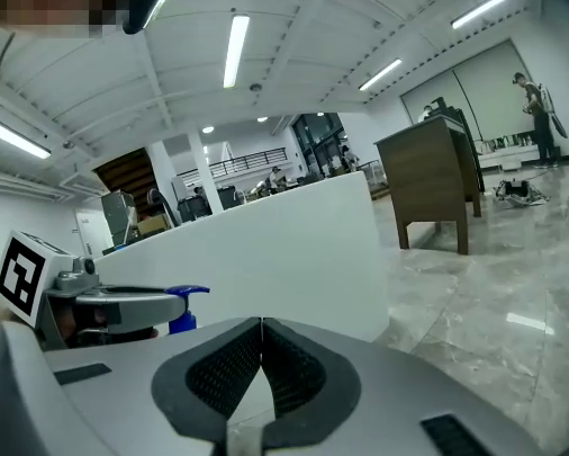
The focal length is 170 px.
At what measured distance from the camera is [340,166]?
4760 mm

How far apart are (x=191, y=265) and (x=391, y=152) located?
4.119 feet

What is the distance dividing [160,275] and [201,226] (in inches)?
5.04

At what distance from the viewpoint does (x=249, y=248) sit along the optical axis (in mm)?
347

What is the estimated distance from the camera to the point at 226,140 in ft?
13.484

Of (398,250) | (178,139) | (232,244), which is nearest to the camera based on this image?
(232,244)

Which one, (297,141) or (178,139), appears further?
(297,141)

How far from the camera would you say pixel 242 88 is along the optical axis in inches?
106.62

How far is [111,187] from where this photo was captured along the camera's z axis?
2.906 m

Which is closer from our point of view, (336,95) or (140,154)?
(140,154)

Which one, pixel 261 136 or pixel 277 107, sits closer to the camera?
pixel 277 107

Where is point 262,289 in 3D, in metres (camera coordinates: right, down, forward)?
(-0.047, 0.137, 0.358)

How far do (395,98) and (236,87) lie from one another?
12.167ft

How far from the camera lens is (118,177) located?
292.2 centimetres

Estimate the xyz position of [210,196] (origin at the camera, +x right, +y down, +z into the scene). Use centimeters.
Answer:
(-139.8, -61.8, 303.7)

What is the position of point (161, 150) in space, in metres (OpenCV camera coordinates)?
(-2.927, -1.942, 3.302)

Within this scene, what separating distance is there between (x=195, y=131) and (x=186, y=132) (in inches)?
7.25

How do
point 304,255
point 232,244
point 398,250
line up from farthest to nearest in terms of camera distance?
point 398,250 → point 304,255 → point 232,244

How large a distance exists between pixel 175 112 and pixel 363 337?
13.269 ft

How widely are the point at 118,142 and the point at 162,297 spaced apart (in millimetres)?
4172

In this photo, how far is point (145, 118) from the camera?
7.341 feet

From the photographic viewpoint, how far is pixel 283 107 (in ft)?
11.953

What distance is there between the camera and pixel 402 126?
3.523 m
